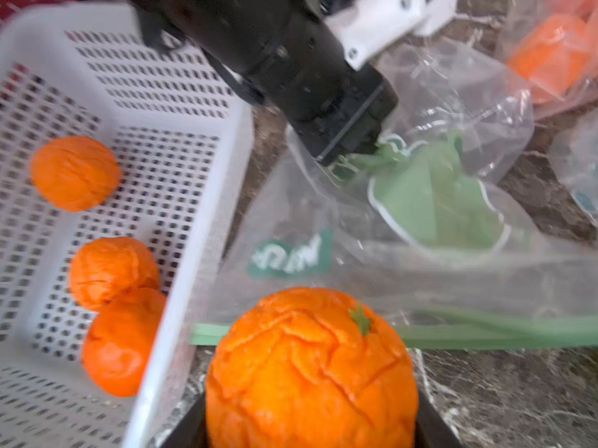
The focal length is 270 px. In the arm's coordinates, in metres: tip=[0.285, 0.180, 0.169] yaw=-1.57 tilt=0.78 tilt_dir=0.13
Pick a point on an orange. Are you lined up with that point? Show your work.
Orange: at (310, 385)
Where the gripper would land if lowered vertically: (312, 394)
Gap right in the image ≈ 0.003 m
Gap up in the image ≈ 0.008 m
Image right, in the arm's axes = (cos(yaw), sin(yaw)) = (cos(-1.57), sin(-1.57)) = (0.001, -1.000)
Image up, in the arm's axes = (-sin(yaw), cos(yaw)) = (1.000, 0.001)
Move = gap right * image right + gap up * image up = 0.003 * (0.001, -1.000) + 0.008 * (1.000, 0.001) = (0.008, -0.003) m
Goal = tip + move = (0.285, 0.180) + (0.008, -0.003) = (0.293, 0.177) m
Distance to move = sqrt(0.008^2 + (-0.003)^2) = 0.009 m
Lined up (within 0.02 m)? 0.009 < 0.02, so yes
